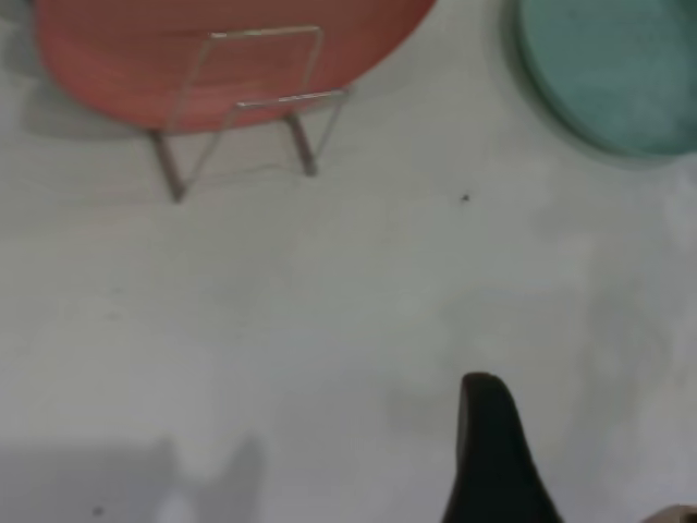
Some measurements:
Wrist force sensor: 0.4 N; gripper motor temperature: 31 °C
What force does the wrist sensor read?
0.4 N.

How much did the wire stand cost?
Can't tell from the photo.

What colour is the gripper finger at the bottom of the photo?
Black.

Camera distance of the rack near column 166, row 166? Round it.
0.39 m

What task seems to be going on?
Probably putting dishes on a rack.

